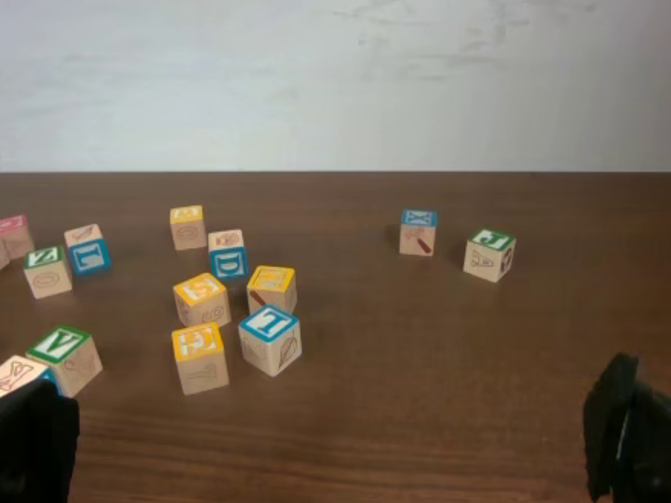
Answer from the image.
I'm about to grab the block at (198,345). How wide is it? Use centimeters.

3.0 centimeters

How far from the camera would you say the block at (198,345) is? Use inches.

12.4 inches

